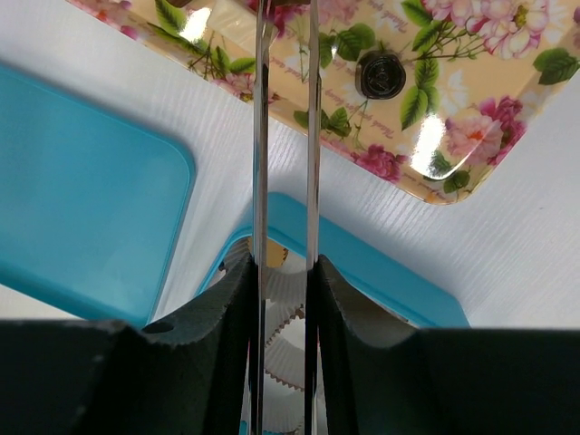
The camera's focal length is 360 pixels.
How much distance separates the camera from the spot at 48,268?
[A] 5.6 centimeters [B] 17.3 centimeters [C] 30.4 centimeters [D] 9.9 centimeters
C
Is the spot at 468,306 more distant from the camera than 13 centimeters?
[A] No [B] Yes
B
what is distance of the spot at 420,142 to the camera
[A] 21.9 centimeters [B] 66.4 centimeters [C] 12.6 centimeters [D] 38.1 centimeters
A
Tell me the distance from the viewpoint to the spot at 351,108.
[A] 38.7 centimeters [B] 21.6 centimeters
B
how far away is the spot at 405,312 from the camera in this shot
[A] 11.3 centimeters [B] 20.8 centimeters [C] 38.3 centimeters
B
